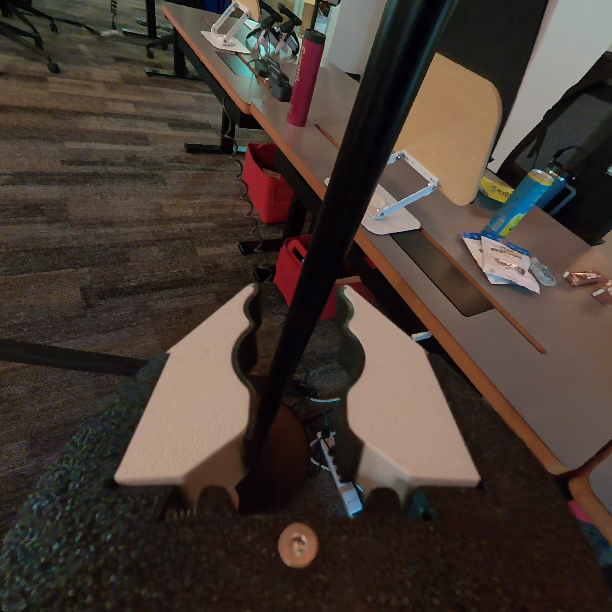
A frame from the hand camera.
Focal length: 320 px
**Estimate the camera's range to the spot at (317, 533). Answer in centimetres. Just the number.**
5.0

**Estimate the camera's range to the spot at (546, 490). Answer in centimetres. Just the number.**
6.0

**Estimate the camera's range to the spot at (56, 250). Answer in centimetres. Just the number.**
137.6

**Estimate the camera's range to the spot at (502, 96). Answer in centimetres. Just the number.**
53.0

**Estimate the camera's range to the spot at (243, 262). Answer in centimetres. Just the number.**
164.2

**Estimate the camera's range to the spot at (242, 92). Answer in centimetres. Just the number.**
116.0

